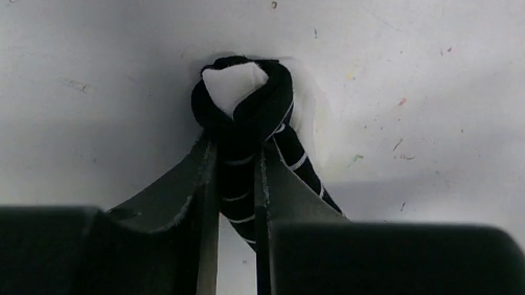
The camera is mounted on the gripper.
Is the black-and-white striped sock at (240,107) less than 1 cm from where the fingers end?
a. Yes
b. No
b. No
